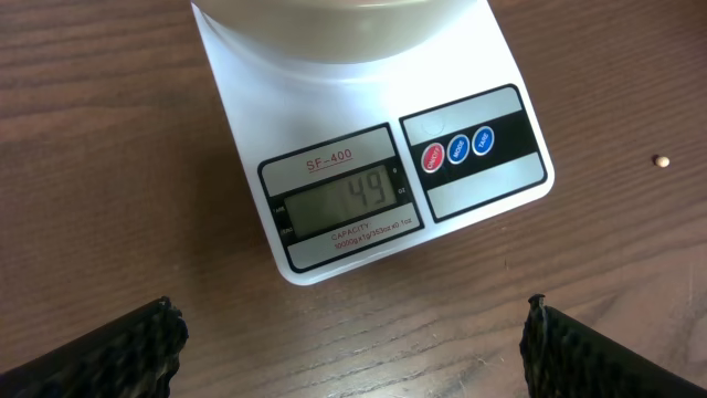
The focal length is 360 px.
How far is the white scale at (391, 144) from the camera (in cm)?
18.2
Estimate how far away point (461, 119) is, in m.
0.180
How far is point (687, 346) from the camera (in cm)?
19.3
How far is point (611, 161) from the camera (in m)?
0.208
